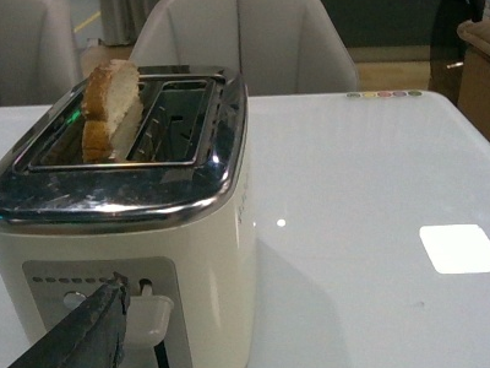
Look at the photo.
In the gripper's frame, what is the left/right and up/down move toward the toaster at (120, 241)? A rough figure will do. Left by 9cm / down by 9cm.
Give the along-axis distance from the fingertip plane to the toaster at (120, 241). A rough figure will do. 12cm.
